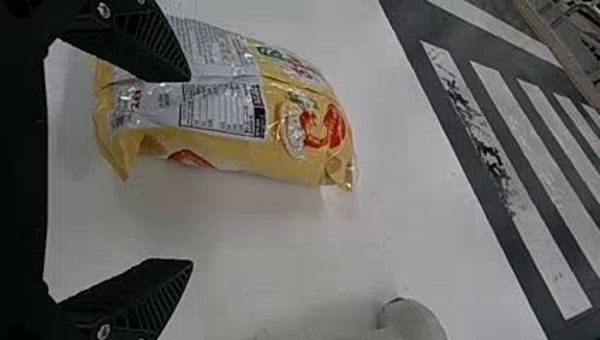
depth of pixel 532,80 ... 382.1 centimetres.
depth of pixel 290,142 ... 25.8 centimetres.
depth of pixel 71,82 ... 26.1 centimetres.
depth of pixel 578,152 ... 331.4 centimetres.
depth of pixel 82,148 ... 24.0 centimetres.
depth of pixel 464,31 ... 344.2 centimetres.
